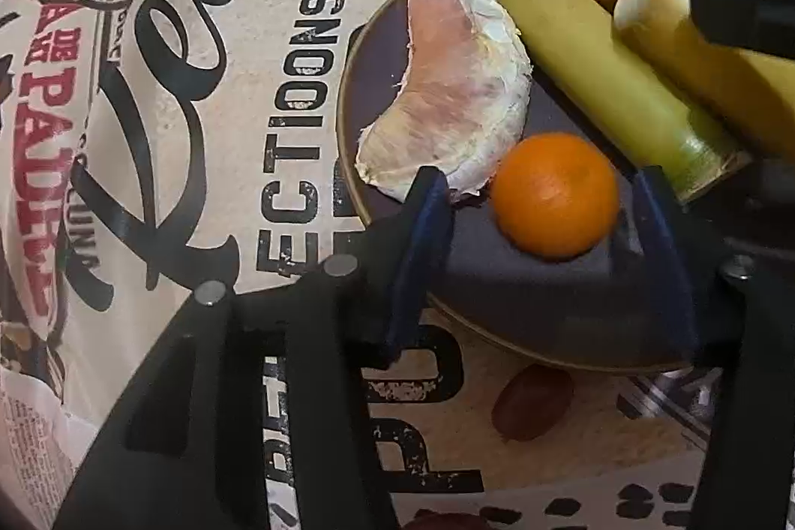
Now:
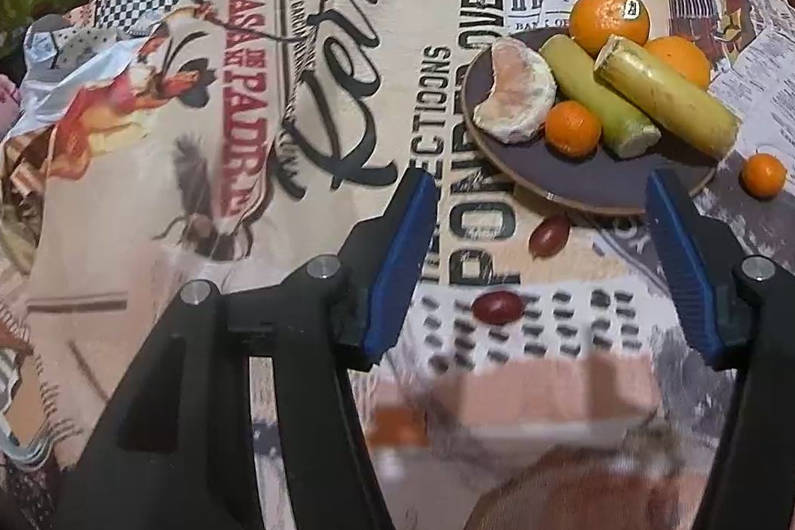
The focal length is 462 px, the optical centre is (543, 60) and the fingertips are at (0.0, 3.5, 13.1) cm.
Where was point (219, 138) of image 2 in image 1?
[11, 193]
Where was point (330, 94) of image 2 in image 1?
[144, 99]
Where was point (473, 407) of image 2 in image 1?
out of view
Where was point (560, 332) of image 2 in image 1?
out of view
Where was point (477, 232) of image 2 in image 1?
[390, 388]
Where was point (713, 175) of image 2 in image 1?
out of view
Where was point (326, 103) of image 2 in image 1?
[138, 117]
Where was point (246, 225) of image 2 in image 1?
[52, 346]
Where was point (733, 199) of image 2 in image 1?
out of view
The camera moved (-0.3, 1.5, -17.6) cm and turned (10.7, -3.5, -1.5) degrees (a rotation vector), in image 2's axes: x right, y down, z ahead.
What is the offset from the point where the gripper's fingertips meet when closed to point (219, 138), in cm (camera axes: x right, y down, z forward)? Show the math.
Same point in image 1: (11, 193)
Lens distortion: too large to triangulate
Depth by eye ≈ 26.7 cm
Right of the camera ≈ -23.2 cm
Down from the camera ≈ 5.6 cm
From the fingertips = (right, down, depth) - fingertips = (-23.2, 5.6, 26.7) - (0.0, 3.5, 13.1) = (-23.2, 2.1, 13.6) cm
If I closed now, would that point be between the fingertips? no
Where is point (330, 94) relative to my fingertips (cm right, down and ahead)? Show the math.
Same point in image 1: (144, 99)
Lens distortion: too large to triangulate
Depth by eye ≈ 32.6 cm
Right of the camera ≈ -16.3 cm
Down from the camera ≈ 2.6 cm
From the fingertips = (right, down, depth) - fingertips = (-16.3, 2.6, 32.6) - (0.0, 3.5, 13.1) = (-16.3, -0.9, 19.5) cm
If I closed now, would that point be between the fingertips? no
